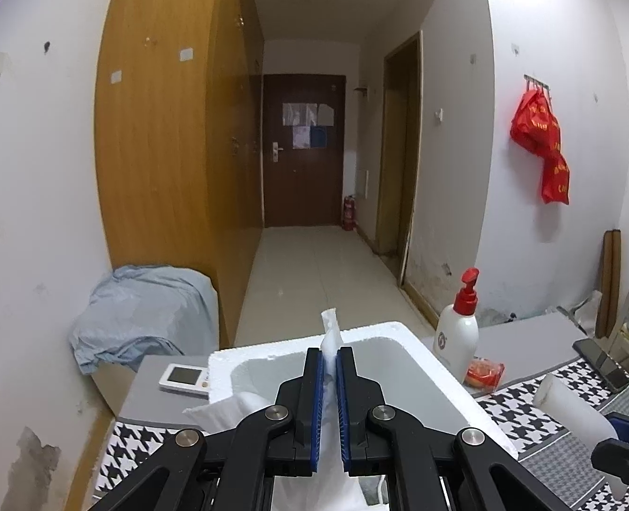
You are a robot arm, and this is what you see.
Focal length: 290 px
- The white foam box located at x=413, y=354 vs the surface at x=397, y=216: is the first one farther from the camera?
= No.
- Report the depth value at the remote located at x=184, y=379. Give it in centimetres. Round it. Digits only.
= 37
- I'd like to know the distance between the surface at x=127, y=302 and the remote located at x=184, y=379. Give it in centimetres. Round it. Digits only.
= 87
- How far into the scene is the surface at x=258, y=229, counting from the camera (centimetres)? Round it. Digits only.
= 315
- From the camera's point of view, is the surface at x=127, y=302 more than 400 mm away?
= Yes.
